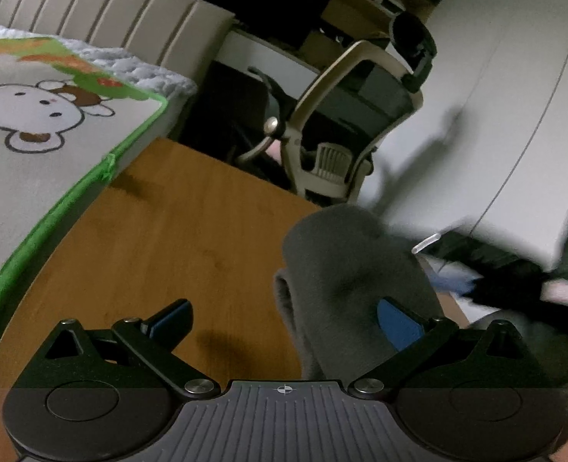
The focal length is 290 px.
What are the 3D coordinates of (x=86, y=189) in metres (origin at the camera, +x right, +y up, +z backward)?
(-0.156, 0.033, -0.187)

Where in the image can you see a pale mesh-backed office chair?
[363, 106]

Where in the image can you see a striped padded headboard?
(102,13)

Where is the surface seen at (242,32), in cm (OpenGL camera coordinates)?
(-17.6, 84.6, -100.7)

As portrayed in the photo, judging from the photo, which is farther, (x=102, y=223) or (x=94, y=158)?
(x=94, y=158)

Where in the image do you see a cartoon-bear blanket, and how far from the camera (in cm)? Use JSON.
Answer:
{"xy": [44, 140], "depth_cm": 19.3}

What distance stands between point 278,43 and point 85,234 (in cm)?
156.7

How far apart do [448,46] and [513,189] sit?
36.14 inches

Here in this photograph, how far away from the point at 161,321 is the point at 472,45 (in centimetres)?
153.2

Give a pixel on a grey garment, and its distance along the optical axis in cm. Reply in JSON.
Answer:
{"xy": [343, 270], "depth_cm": 15.9}

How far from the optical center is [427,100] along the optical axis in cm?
114.7

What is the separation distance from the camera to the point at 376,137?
3.391 feet

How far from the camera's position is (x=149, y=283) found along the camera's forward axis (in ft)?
0.535

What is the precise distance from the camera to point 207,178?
12.60 inches

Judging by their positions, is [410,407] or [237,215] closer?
[410,407]

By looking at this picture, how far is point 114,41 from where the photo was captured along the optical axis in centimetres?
82.4

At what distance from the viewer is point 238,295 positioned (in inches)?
7.83

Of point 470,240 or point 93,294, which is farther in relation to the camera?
point 470,240

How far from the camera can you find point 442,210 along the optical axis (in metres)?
0.935

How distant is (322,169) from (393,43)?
477mm

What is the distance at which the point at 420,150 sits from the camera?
112.3cm
